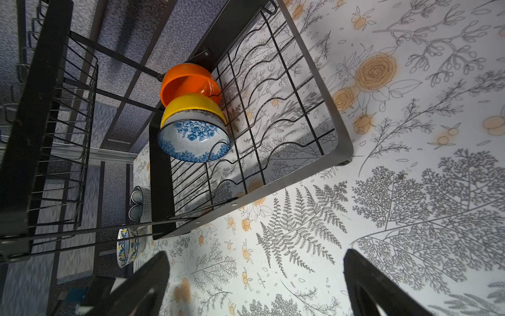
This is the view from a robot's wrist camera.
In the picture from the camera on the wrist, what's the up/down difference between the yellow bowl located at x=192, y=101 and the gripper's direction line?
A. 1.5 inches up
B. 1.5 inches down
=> A. 1.5 inches up
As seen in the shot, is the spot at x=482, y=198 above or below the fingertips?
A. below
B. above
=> B. above
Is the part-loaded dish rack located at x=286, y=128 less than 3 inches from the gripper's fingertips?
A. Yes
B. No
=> B. No
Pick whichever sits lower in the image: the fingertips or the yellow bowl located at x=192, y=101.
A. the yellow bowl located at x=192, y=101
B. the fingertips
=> B. the fingertips
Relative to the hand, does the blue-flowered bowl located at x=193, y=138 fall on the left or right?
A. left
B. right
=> A. left
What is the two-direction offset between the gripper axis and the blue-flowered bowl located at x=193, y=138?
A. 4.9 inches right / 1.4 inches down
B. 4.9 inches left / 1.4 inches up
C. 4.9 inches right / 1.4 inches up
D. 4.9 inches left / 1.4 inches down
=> D. 4.9 inches left / 1.4 inches down
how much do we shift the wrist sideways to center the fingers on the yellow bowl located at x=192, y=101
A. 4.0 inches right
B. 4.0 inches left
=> B. 4.0 inches left
